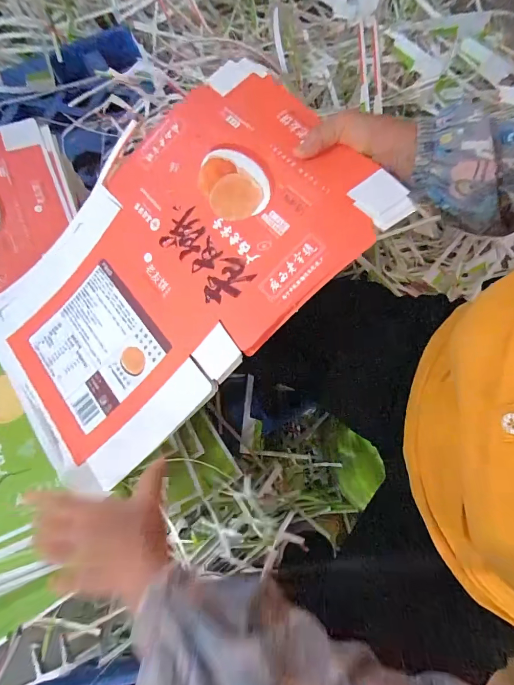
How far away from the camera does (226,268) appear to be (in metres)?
0.376

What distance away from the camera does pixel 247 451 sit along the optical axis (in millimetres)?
608

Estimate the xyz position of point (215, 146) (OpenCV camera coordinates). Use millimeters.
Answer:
(-47, -220, 416)

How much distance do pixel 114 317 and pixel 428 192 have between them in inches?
14.77

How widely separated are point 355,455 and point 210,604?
38.8cm

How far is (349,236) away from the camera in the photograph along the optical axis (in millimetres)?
336

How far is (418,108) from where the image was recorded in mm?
787

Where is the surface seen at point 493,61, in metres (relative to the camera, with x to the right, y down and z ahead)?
(0.453, -0.536, 0.700)

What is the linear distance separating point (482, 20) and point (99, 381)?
0.931 meters

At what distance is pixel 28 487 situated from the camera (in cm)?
42.9

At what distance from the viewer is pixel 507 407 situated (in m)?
0.215

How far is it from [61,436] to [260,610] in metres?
0.298

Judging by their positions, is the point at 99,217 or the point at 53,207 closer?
the point at 99,217

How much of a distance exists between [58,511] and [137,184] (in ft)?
1.198

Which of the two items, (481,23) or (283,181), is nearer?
(283,181)

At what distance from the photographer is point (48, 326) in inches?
18.39

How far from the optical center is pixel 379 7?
3.302ft

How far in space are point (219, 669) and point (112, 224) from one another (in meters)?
0.448

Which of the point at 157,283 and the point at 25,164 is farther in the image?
the point at 25,164

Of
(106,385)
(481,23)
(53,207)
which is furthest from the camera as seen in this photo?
(481,23)

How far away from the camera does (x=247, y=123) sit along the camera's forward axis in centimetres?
40.4

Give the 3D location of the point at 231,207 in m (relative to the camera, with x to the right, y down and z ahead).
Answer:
(-0.027, -0.141, 0.385)

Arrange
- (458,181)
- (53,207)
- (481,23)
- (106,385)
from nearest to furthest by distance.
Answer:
(458,181) → (106,385) → (53,207) → (481,23)
